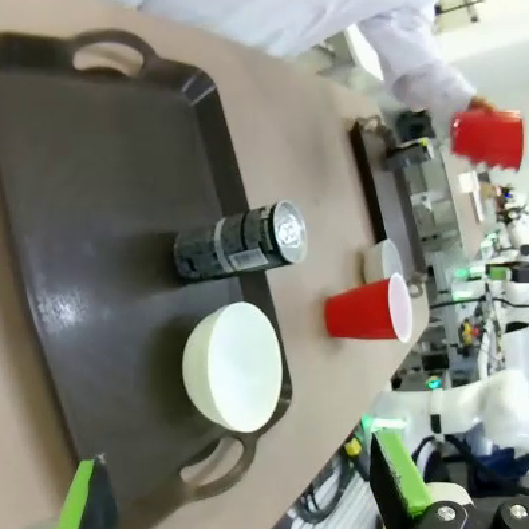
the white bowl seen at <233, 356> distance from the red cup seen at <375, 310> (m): 0.302
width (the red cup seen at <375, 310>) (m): 0.075
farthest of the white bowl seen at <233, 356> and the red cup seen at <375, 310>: red cup
